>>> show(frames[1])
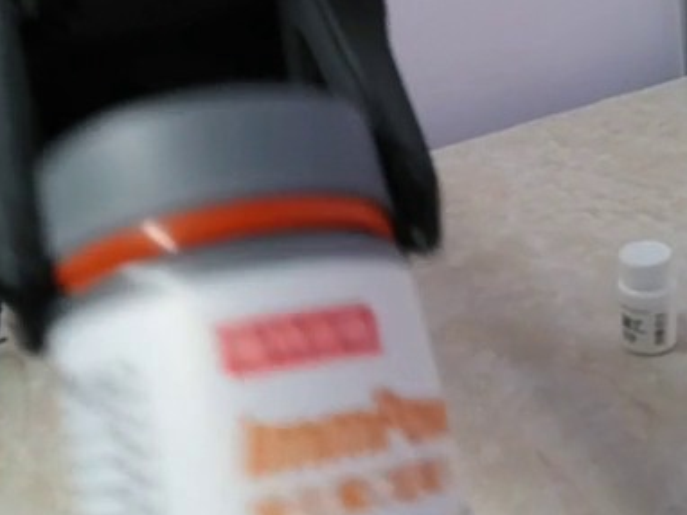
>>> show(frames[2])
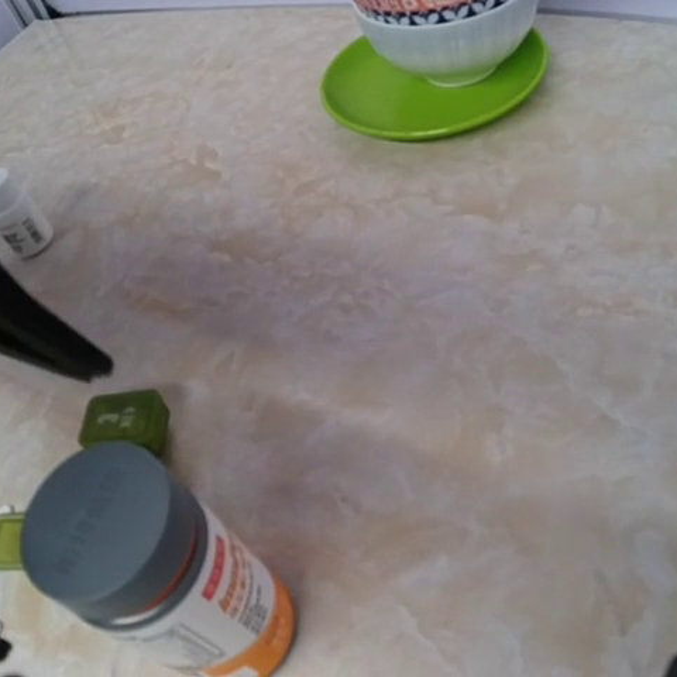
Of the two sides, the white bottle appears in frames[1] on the right.
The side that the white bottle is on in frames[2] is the left.
